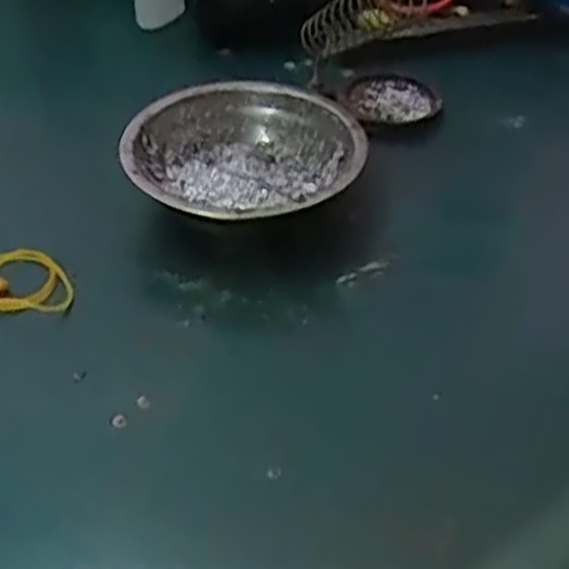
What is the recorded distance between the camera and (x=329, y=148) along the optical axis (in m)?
0.448

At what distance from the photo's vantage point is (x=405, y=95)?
51.1cm

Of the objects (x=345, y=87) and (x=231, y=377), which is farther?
(x=345, y=87)

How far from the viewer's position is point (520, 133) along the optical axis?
1.578 ft

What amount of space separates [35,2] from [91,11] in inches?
2.42

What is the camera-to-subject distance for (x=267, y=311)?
0.394m

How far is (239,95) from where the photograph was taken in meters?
0.466

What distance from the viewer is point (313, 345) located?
37.9 centimetres

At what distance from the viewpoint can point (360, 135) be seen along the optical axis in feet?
1.393

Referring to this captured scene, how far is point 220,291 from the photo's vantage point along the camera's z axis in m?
0.401

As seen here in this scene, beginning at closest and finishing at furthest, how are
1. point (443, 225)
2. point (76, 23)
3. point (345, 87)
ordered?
point (443, 225)
point (345, 87)
point (76, 23)

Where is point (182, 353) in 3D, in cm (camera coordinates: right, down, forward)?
(-4.8, 3.2, 38.0)

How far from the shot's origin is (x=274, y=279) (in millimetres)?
406

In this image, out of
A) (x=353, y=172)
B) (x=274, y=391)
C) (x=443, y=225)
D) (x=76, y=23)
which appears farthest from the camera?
(x=76, y=23)

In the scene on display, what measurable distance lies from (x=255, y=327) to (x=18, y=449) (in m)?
0.120

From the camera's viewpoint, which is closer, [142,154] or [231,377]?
[231,377]

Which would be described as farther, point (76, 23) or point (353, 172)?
point (76, 23)

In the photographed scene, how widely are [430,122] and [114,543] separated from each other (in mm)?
317

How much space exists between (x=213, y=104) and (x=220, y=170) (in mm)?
50

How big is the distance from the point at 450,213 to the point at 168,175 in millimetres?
159

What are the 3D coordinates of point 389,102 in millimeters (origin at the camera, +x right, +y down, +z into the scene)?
(66, -115, 508)

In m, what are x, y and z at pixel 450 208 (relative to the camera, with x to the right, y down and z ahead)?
(0.093, -0.042, 0.450)

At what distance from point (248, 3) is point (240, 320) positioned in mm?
294
